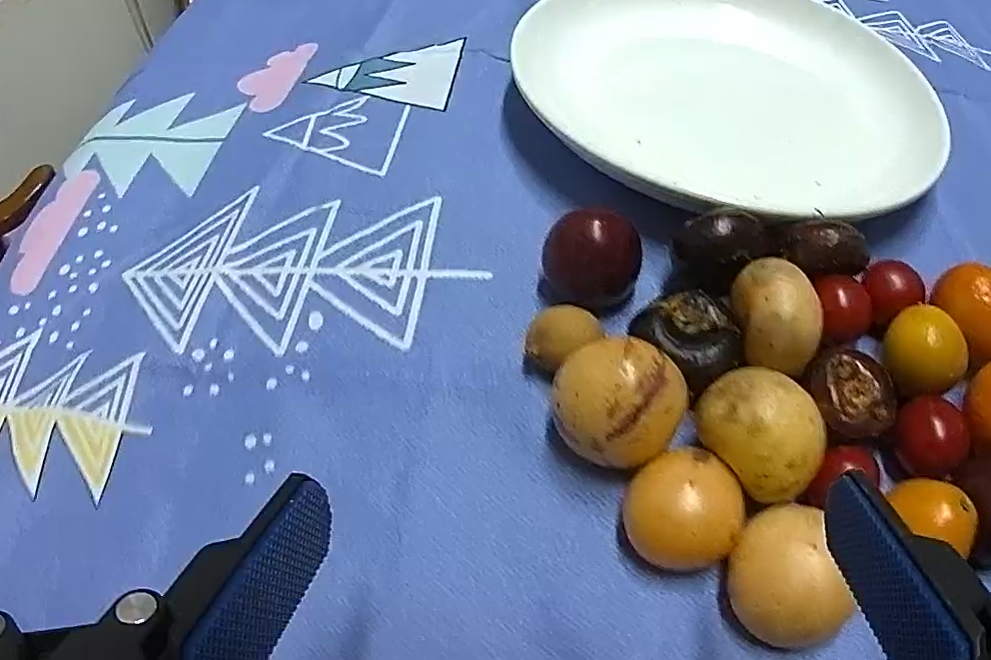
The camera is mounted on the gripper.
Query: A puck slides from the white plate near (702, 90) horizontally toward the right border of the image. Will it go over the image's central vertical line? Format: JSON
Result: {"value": "no"}
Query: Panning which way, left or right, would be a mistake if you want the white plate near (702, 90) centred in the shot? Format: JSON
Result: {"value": "left"}
